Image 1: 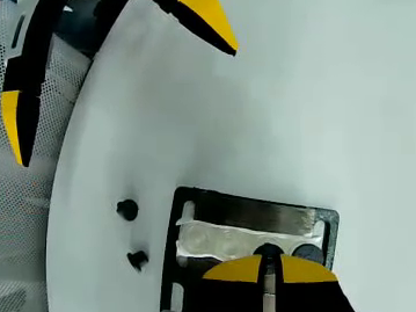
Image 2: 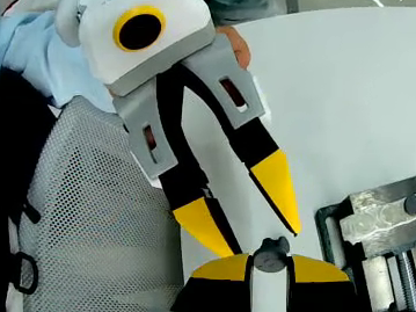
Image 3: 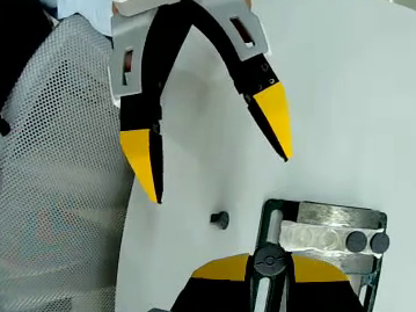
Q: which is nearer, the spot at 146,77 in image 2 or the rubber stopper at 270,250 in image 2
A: rubber stopper at 270,250 in image 2
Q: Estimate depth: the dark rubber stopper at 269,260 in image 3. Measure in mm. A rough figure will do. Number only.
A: 116
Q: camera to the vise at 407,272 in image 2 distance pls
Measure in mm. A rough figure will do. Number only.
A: 142
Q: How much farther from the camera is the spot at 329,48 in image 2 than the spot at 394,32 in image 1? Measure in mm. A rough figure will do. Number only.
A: 129
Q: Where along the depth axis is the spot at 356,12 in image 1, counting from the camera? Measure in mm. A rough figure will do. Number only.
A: 214
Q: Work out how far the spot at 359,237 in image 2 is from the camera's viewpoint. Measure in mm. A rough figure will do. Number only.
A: 167
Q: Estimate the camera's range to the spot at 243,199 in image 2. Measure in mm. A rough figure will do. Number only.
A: 269
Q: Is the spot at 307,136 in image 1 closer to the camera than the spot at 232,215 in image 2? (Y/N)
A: Y
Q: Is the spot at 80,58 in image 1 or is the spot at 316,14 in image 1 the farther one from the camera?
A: spot at 80,58 in image 1
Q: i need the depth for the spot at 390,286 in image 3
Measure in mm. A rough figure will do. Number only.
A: 188
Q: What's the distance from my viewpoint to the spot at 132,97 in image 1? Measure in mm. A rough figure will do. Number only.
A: 237
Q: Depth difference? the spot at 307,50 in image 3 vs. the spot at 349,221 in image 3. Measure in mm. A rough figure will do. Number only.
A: 101
